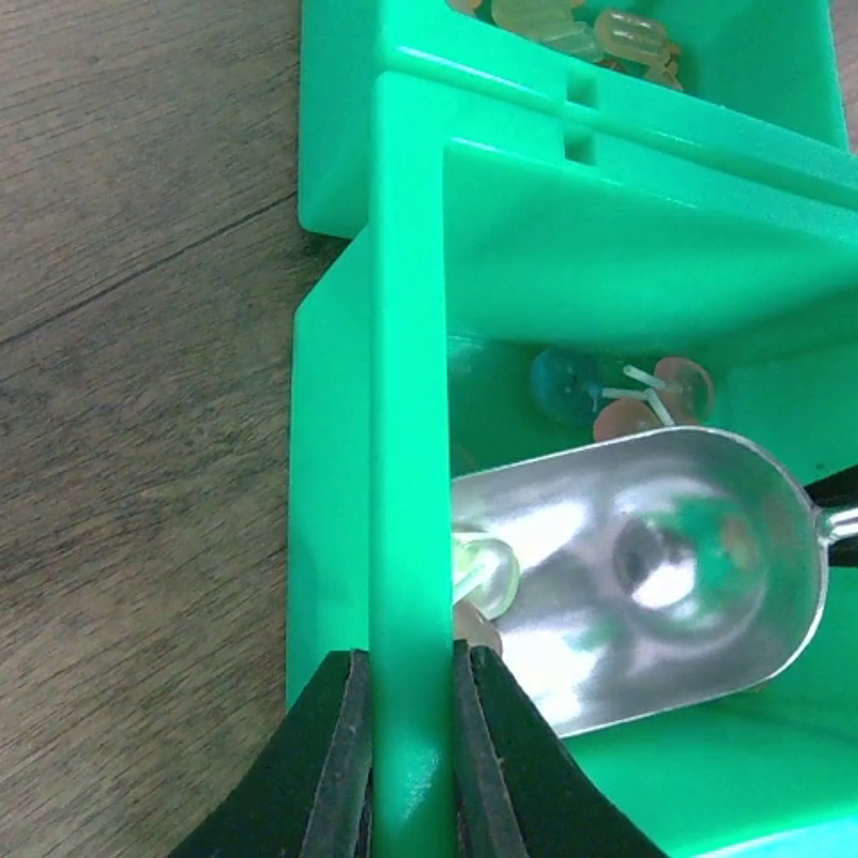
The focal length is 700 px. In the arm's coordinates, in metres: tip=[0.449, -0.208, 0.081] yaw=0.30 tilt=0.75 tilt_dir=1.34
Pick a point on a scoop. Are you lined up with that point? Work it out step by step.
Scoop: pixel (676, 558)
Spot straight below the gripper: (412, 690)
Gap right in the picture ≈ 0.084 m
Gap up in the picture ≈ 0.018 m
Picture right, in the arm's axes = (cos(yaw), sin(yaw)) = (cos(0.30), sin(0.30)) = (0.955, 0.296)
Picture up, in the arm's axes = (-sin(yaw), cos(yaw)) = (-0.296, 0.955)
Move = gap right × picture right + gap up × picture up = 0.084 × (0.955, 0.296) + 0.018 × (-0.296, 0.955) = (0.075, 0.042) m
New position = tip + move = (0.449, -0.208) + (0.075, 0.042) = (0.524, -0.166) m
Distance to move = √(0.075² + 0.042²) = 0.086 m
Lined up (within 0.02 m)? 0.086 ≥ 0.02, so no
